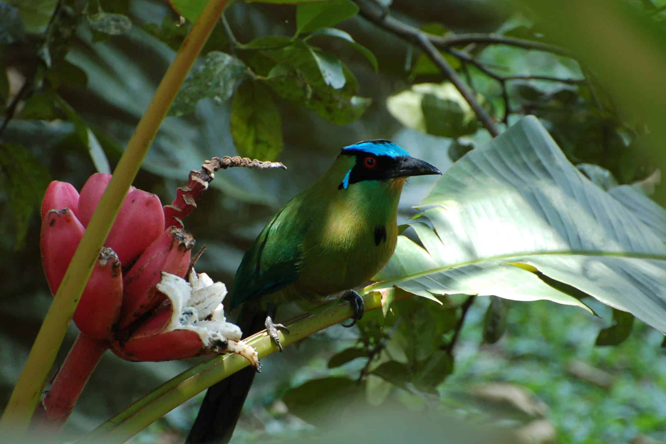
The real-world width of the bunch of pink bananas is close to 147mm.
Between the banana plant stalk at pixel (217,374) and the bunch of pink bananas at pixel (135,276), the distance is 99mm.
